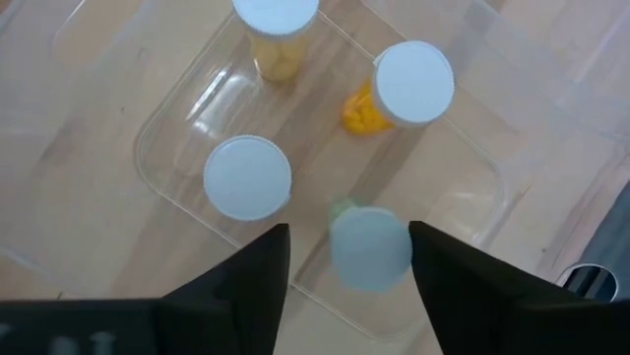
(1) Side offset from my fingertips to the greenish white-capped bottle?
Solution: 0.7 cm right
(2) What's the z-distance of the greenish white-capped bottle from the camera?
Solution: 10.3 cm
